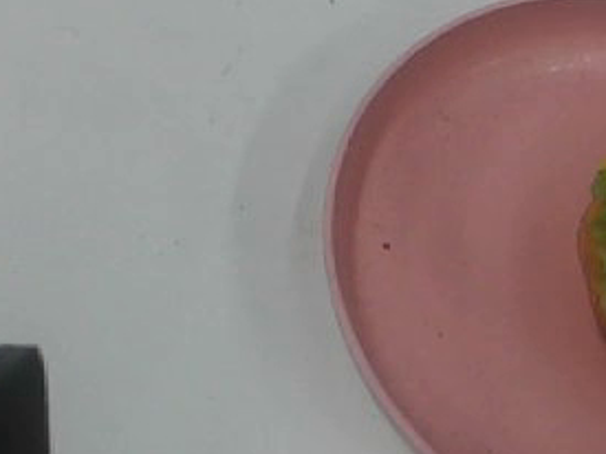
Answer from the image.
what depth is the pink plate @ (452,254) at
Options: 8.9 inches | 14.9 inches
Answer: 14.9 inches
Tell me if point (505,133) is farther away than point (404,426).
Options: Yes | No
Answer: Yes
What distance is point (402,391) from the camera at?
Options: 25.6 inches | 13.9 inches
Answer: 13.9 inches
Depth estimate for point (155,250), please.
Options: 9.4 inches | 15.1 inches
Answer: 15.1 inches
Please compute the straight-line distance between point (34,280) and the pink plate @ (452,254).
Options: 5.5 inches | 3.7 inches | 2.5 inches
Answer: 5.5 inches
How far off is point (314,397) from whoever took this picture?
Options: 6.5 inches | 30.5 inches | 14.1 inches
Answer: 14.1 inches
depth of point (34,280)
Options: 14.9 inches | 9.8 inches
Answer: 14.9 inches
Find the real distance, not the image one, between point (404,426) and point (155,250).
Options: 6.0 inches | 4.2 inches
Answer: 4.2 inches
